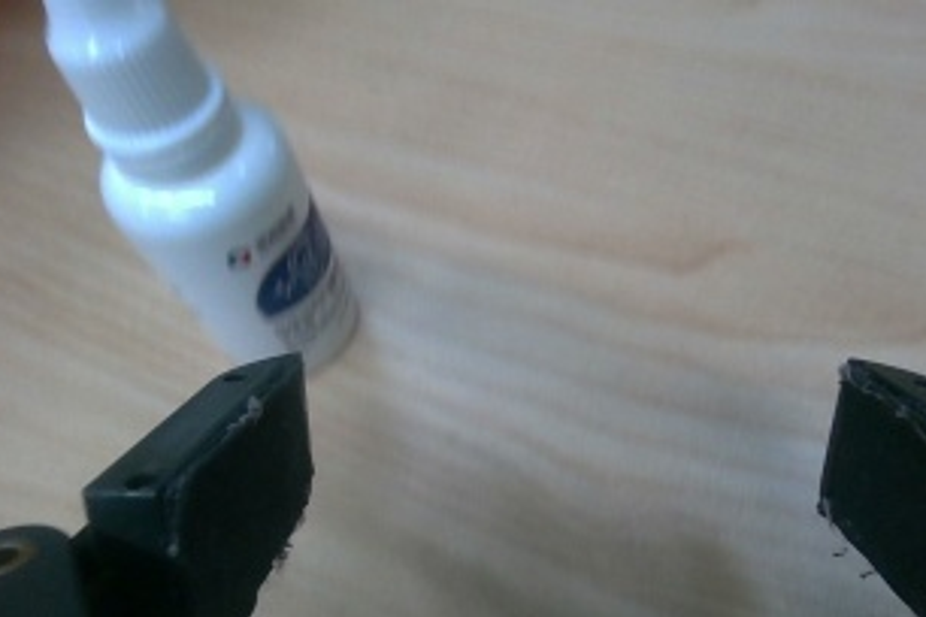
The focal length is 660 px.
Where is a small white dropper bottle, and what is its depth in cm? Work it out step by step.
Location: (216, 189)
Endpoints: (124, 235), (267, 113)
Apparent span = sqrt((267 - 124)^2 + (235 - 113)^2) = 188 px
Actual span: about 2.9 cm
Depth = focal length * actual span / apparent span = 660 * 2.9 / 188 = 10.2 cm
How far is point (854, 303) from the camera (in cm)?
14.5
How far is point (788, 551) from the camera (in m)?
0.12
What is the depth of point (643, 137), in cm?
17.2
